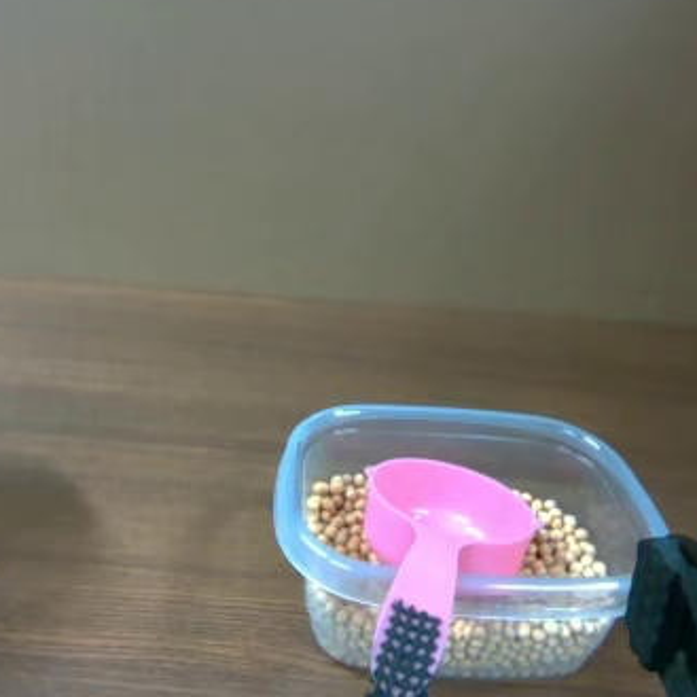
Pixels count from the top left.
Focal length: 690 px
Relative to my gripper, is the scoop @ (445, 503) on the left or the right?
right
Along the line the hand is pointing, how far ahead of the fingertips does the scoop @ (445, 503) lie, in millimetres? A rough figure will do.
around 186 mm
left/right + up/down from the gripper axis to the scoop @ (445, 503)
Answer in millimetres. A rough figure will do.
right by 58 mm and down by 144 mm
